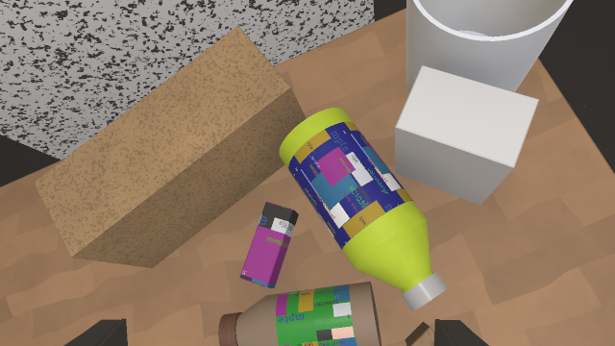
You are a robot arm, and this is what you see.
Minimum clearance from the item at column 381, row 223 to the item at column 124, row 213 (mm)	5
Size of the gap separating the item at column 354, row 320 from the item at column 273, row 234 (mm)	6
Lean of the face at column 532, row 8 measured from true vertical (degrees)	1
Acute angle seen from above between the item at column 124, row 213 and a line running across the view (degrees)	37
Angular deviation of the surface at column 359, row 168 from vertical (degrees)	69
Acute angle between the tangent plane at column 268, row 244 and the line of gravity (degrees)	90
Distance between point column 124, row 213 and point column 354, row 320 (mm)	169
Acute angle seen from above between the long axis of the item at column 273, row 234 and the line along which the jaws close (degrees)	72
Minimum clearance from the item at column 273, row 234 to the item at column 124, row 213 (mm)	24
